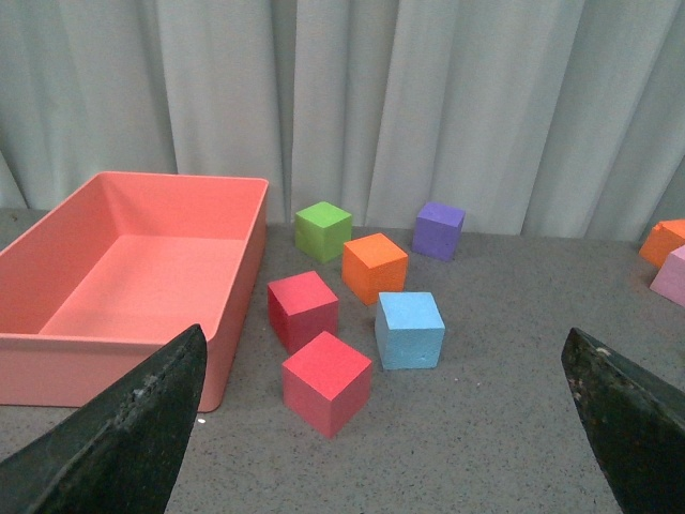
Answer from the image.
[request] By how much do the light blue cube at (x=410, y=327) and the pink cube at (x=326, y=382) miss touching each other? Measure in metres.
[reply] 0.05 m.
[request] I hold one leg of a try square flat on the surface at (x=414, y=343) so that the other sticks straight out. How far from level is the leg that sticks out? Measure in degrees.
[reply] 1°.
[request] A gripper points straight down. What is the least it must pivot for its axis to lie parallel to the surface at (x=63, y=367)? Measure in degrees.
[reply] 6°.
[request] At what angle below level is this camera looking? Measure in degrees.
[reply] 32°.
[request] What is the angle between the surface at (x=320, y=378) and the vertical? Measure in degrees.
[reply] 88°.
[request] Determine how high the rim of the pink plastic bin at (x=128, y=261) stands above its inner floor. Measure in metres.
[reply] 0.10 m.
